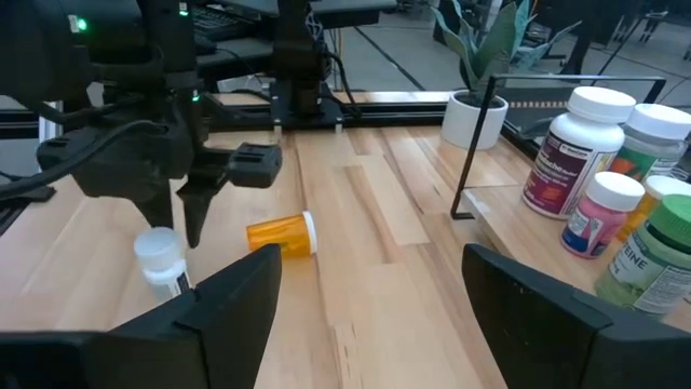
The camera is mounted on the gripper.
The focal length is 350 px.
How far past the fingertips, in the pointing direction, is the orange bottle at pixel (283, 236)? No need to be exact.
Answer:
9 inches
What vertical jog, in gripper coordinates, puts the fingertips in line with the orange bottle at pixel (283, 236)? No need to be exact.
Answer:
down: 4 inches
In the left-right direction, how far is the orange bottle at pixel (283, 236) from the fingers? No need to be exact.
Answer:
left: 3 inches
